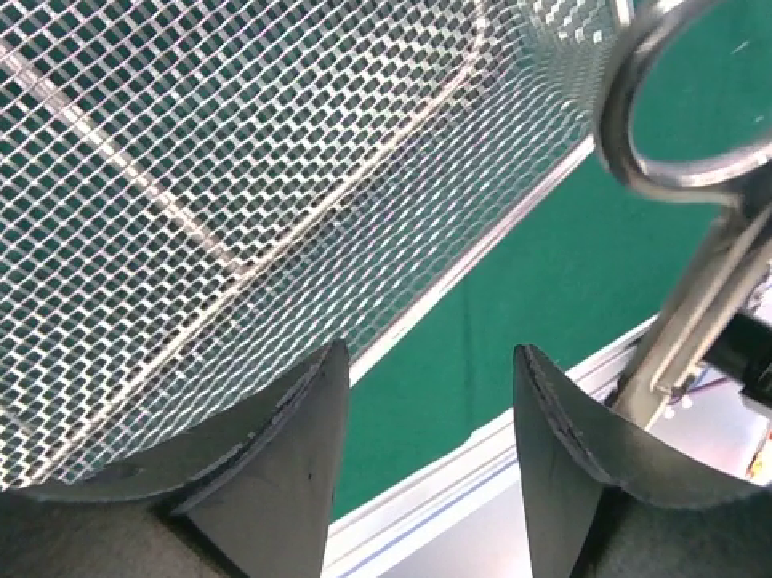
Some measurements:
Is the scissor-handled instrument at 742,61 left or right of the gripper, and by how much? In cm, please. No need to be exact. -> right by 19
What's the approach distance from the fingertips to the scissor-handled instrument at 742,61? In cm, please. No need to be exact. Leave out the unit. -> 31
